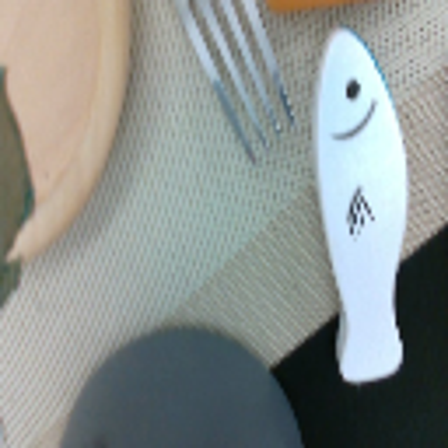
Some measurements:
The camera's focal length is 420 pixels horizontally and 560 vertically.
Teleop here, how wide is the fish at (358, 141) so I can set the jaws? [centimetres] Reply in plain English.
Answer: 3.3 cm, roughly.
